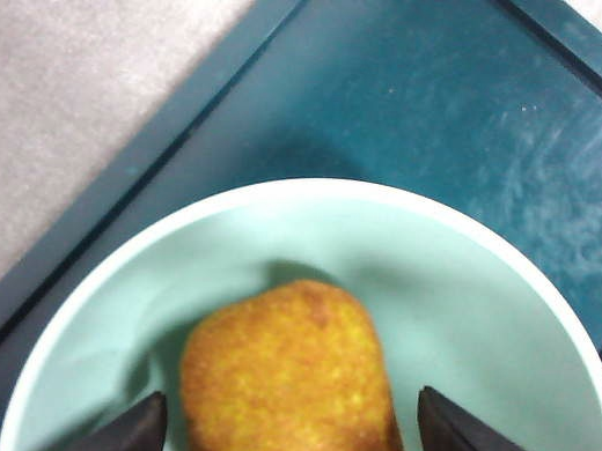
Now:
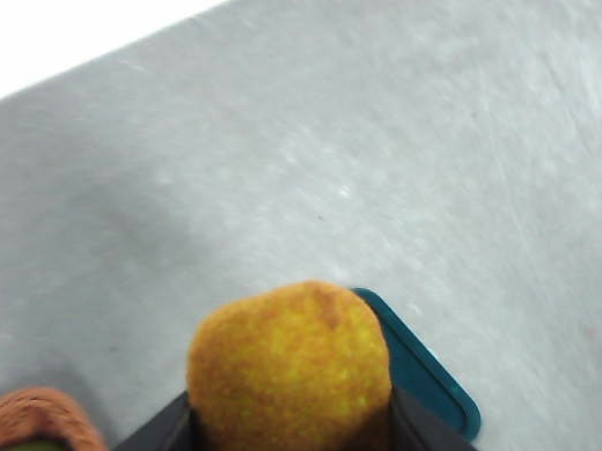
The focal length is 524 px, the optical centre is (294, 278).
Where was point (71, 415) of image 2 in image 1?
out of view
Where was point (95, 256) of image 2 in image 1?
out of view
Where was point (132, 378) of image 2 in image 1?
out of view
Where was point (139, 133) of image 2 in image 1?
out of view
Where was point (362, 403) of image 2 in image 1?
moved
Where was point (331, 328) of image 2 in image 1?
moved
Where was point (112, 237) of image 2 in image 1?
out of view
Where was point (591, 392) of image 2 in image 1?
out of view
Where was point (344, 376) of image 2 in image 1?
moved
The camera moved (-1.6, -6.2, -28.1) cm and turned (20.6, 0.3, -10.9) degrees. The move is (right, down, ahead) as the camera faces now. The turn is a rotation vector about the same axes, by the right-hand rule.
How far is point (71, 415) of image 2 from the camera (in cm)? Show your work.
In image 1: out of view, so can't triangulate
Depth by eye ≈ 35.6 cm
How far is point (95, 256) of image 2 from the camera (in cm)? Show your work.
In image 1: out of view, so can't triangulate
Depth by eye ≈ 47.5 cm
